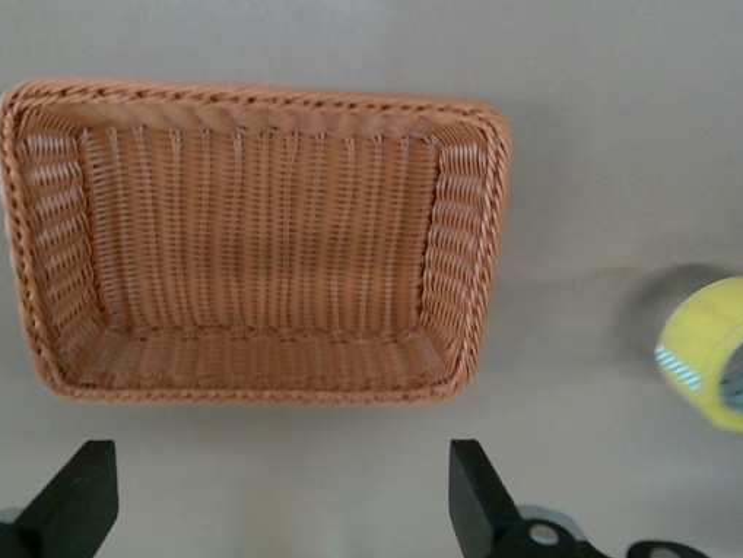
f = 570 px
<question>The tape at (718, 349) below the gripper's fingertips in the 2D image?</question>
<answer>no</answer>
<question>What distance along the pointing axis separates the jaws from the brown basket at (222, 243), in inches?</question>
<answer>11.7</answer>
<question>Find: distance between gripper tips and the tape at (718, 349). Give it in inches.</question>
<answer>16.3</answer>
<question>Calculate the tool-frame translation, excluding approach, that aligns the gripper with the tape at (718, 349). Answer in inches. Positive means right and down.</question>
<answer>[12.4, 1.8]</answer>
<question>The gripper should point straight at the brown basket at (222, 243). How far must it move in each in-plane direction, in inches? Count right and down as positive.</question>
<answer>[-2.7, -1.3]</answer>
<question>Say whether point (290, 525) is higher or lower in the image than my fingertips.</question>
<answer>lower</answer>
